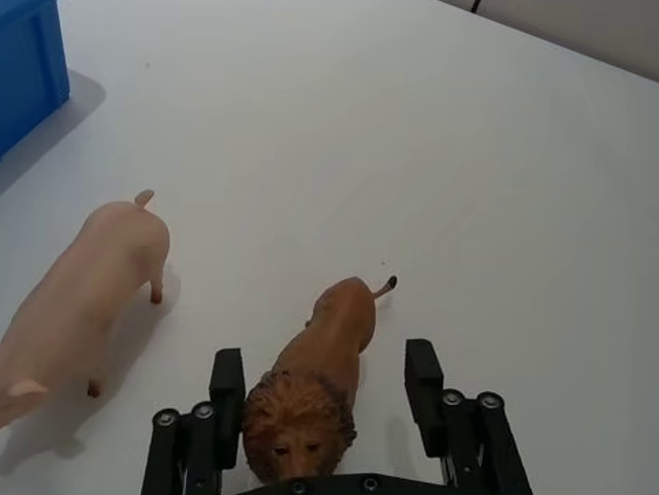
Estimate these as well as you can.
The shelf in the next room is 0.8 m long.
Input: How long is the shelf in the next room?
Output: 0.8 m long
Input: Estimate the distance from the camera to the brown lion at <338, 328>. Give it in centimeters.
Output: 17.7 cm.
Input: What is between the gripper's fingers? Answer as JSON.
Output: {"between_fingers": "toy lion"}
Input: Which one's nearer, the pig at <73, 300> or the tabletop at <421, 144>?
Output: The pig.
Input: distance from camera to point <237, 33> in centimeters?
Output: 35.8 cm.
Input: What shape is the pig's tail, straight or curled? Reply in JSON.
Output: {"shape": "curled"}
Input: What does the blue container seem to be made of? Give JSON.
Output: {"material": "plastic"}
